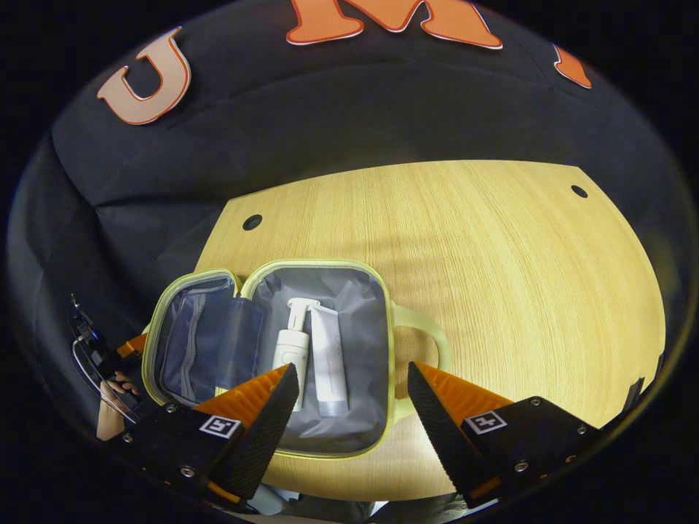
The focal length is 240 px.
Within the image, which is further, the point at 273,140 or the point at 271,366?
the point at 273,140

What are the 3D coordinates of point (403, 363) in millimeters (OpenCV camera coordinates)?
(70, 146, 267)

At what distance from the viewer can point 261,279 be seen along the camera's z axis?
325 mm

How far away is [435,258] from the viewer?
36.6cm

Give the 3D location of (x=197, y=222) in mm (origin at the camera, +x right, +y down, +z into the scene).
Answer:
(-474, -145, 612)

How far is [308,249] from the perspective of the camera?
437 mm

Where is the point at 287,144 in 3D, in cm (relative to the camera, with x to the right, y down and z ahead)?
(-13.1, -28.5, 42.8)

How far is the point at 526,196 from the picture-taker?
40.3 cm

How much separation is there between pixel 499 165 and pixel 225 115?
0.651 meters

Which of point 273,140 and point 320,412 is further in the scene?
point 273,140

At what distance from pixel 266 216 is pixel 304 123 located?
268mm

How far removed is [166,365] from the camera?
27.2 centimetres

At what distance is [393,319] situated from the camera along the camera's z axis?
241 millimetres

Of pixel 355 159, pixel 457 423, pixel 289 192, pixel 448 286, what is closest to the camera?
pixel 457 423

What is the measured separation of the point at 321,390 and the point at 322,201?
43.6cm

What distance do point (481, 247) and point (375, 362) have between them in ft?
0.926

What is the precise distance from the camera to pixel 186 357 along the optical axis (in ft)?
0.931

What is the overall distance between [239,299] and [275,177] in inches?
14.86

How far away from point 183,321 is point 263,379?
329mm

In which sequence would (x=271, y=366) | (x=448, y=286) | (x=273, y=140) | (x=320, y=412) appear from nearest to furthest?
(x=320, y=412) < (x=271, y=366) < (x=448, y=286) < (x=273, y=140)

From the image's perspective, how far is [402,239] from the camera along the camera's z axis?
15.85 inches

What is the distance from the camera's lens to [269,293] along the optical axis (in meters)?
0.337

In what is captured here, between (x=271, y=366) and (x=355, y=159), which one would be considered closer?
(x=271, y=366)
